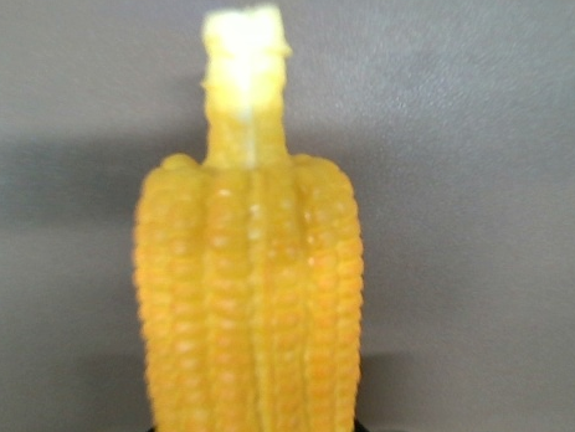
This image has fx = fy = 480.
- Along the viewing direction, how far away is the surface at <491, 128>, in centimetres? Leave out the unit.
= 14.9
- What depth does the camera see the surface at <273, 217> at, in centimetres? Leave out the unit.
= 10.2
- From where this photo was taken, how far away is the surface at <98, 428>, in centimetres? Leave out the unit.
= 17.5
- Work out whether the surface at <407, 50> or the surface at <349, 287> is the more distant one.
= surface at <407, 50>
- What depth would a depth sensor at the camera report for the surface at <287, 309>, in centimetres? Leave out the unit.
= 10.1
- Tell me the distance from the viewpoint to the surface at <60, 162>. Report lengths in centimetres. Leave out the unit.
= 15.7
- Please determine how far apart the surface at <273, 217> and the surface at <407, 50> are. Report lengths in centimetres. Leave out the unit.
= 7.8
